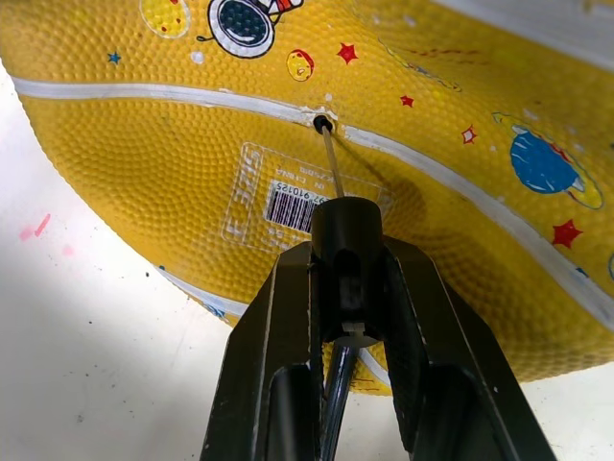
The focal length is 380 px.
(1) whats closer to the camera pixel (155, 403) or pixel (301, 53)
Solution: pixel (301, 53)
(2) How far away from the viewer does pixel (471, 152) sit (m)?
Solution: 0.088 m
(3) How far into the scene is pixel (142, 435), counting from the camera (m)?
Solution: 0.189 m
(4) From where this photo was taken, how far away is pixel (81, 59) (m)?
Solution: 0.100 m
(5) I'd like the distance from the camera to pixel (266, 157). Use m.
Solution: 0.116 m
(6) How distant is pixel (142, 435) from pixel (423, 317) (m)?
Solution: 0.184 m
